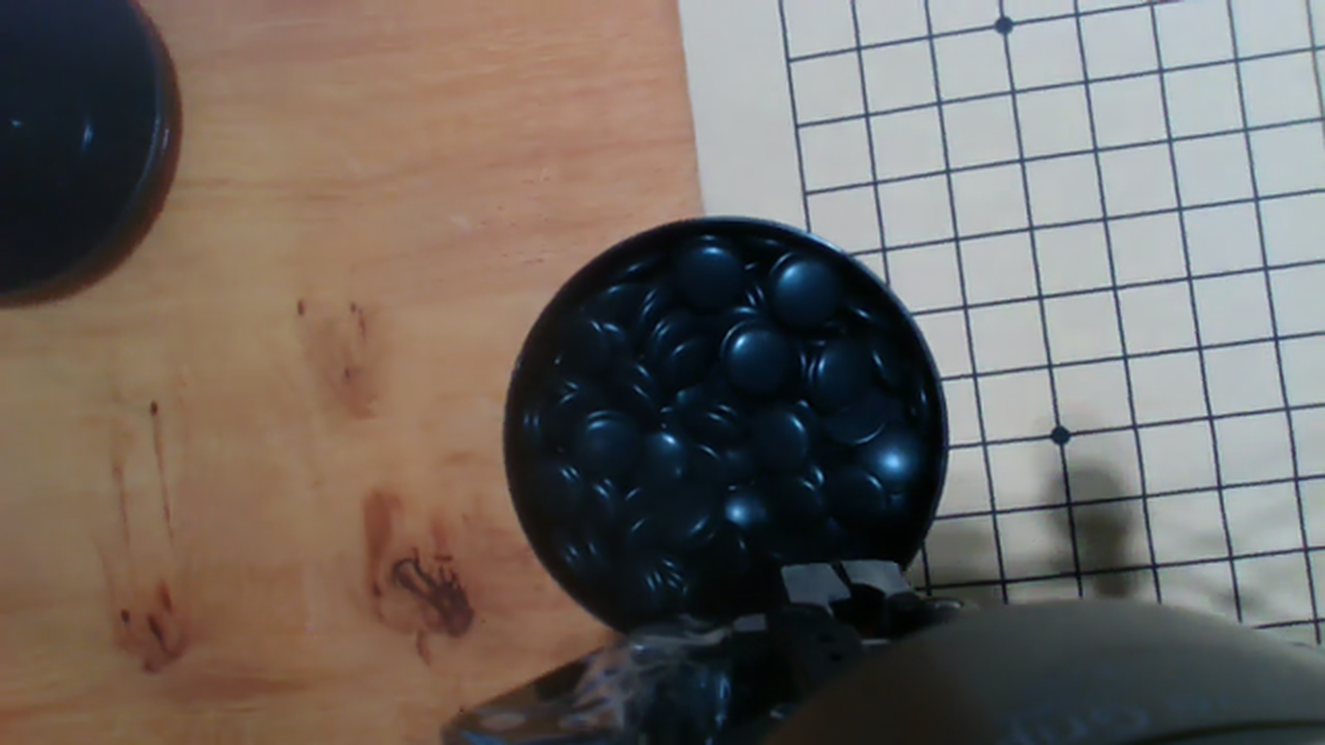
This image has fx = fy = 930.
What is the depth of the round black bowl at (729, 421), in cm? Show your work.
Physical size ~ 12.7 cm
Edges: (510, 481), (928, 350)
Size in the image = sqrt((928 - 510)**2 + (481 - 350)**2) = 438 px
Depth = focal length * physical size / size in the image = 930 * 12.7 / 438 = 27.0 cm
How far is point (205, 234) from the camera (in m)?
0.338
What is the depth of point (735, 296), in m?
0.277
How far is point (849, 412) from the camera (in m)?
0.276
